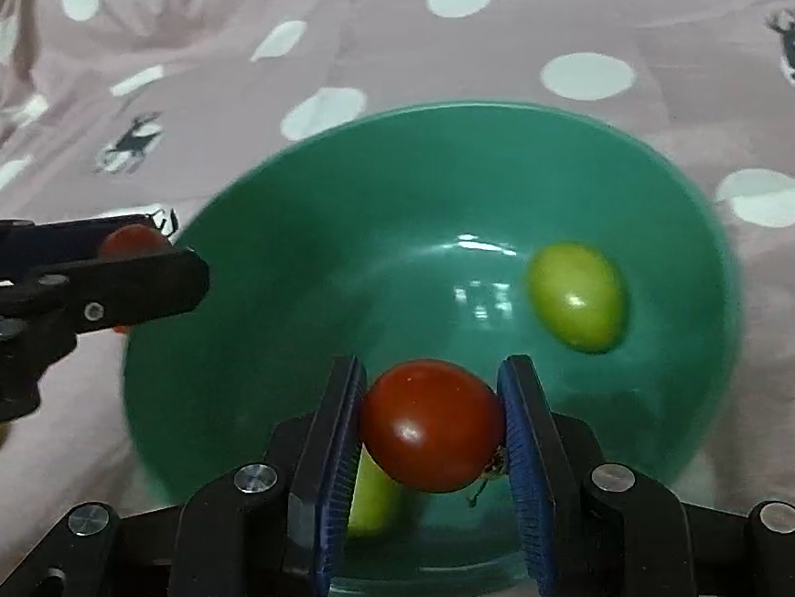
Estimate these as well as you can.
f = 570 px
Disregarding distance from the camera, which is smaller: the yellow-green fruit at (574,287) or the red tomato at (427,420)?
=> red tomato
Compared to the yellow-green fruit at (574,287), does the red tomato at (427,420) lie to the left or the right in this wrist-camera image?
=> left
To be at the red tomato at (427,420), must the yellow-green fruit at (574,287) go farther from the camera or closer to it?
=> closer
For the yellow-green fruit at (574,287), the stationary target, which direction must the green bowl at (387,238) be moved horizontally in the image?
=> right
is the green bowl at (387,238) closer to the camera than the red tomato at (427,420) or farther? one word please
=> farther
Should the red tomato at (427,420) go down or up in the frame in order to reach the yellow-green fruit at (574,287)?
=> up
